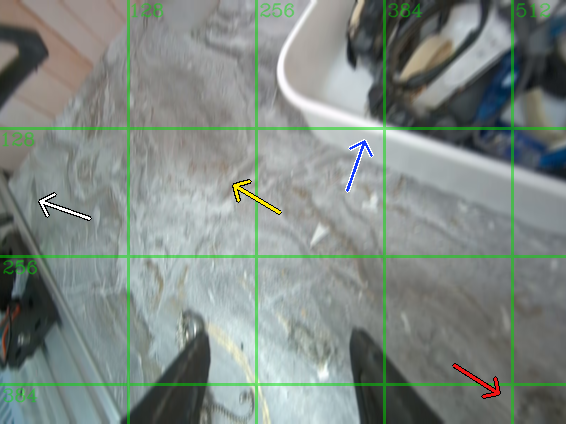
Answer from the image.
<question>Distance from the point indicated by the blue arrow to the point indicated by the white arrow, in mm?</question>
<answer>500</answer>
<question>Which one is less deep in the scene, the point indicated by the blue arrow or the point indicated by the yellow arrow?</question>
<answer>point indicated by the blue arrow</answer>
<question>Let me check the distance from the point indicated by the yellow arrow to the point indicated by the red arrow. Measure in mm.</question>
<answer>241</answer>
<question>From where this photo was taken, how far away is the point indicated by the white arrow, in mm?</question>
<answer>382</answer>
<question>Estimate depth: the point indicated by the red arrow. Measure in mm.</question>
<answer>136</answer>
